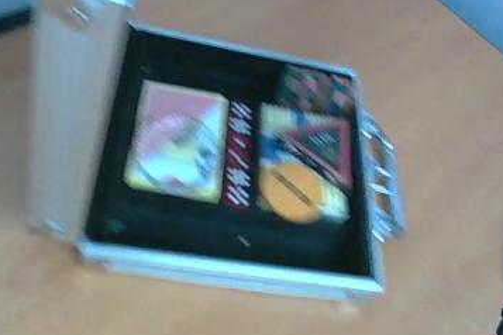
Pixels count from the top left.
Determine whether the orange disc is narrower than 0.092 m. Write 1 for yes and 0 for no.
1
Distance from the orange disc seen at (290, 186) to the case handle seen at (388, 221)? Roughly is fine.
Approximately 0.10 m
Depth estimate for the case handle, please. Roughly is fine.
Approximately 0.45 m
